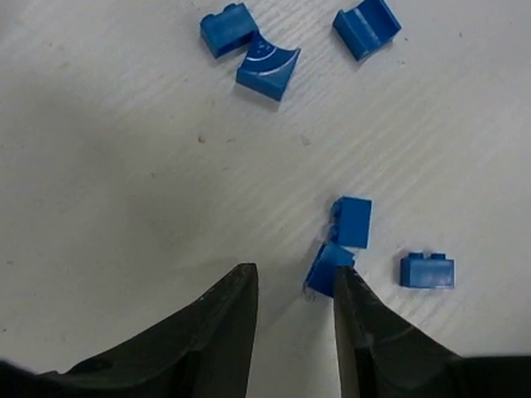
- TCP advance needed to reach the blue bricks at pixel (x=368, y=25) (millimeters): 72
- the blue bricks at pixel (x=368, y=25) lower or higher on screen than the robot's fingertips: higher
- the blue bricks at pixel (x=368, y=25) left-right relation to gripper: right
